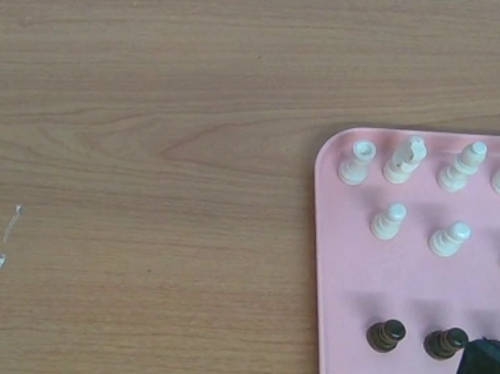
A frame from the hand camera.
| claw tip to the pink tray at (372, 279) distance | 219 mm |
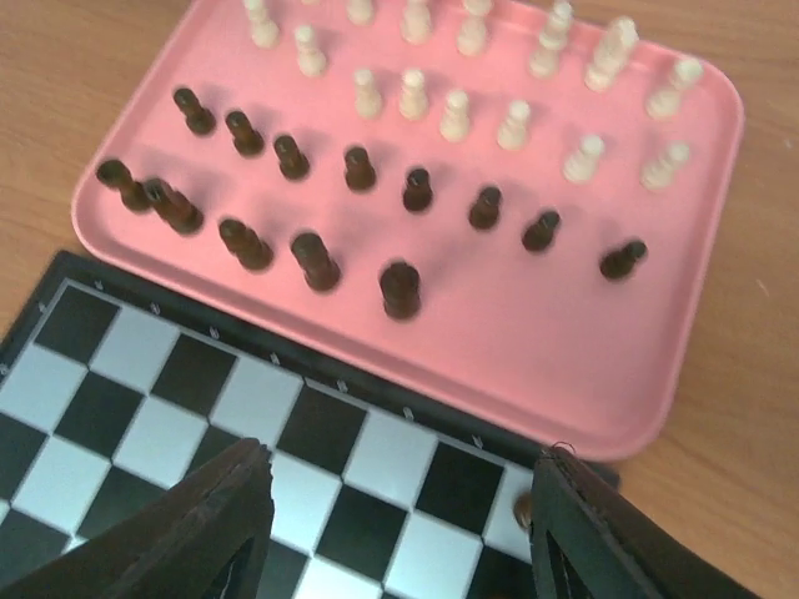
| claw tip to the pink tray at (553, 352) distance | 156 mm |
